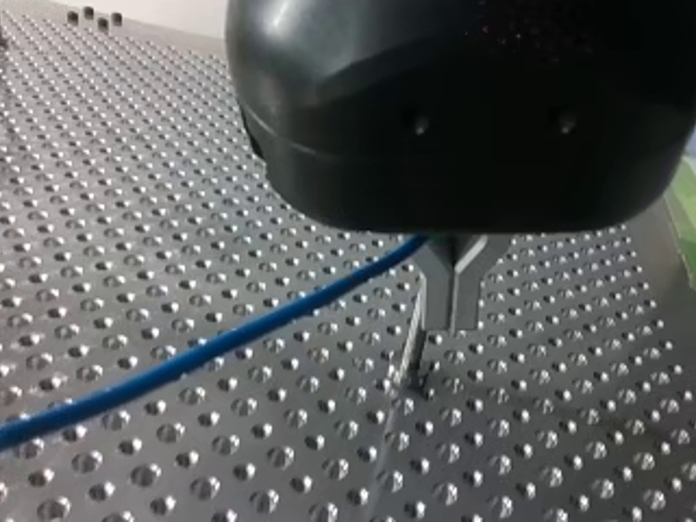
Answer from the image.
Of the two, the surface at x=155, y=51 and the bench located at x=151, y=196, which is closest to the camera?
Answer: The bench located at x=151, y=196 is in front.
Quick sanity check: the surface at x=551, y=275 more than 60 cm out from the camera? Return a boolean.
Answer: false
